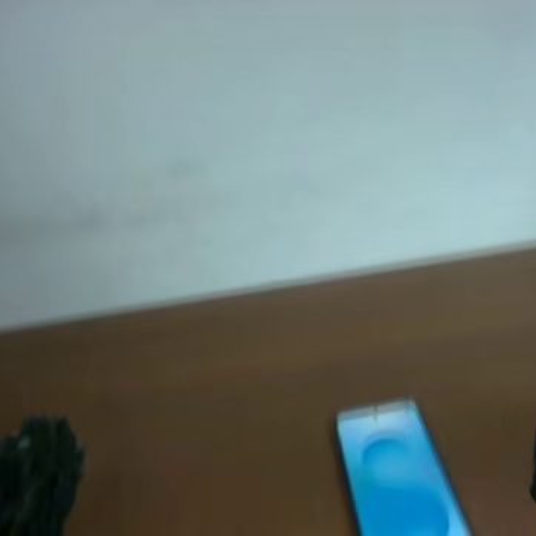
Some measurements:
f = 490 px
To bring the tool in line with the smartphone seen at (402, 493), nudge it right.
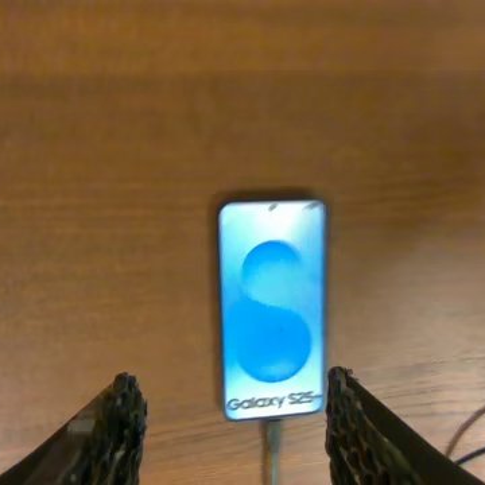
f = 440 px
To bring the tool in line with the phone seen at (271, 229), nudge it right.
